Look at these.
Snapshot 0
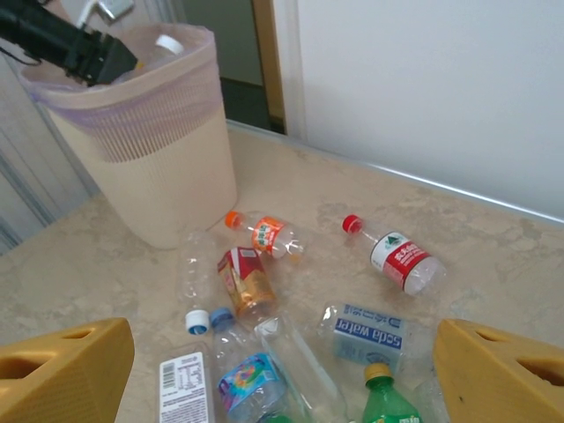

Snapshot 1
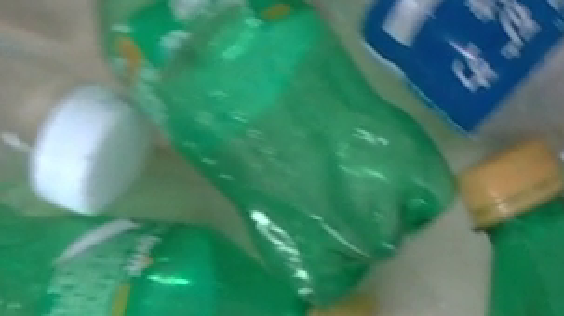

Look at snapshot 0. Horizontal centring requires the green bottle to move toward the left.
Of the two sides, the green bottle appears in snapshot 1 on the left.
